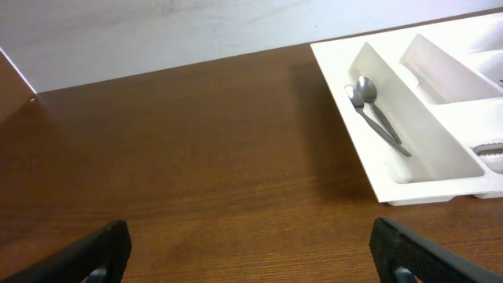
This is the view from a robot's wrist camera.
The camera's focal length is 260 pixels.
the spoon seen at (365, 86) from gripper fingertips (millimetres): 346
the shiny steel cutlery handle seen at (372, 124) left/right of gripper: right
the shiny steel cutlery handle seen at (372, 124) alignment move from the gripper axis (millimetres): right 160 / down 56
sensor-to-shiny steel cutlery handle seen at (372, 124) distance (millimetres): 338
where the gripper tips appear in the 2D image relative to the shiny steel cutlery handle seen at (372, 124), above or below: below
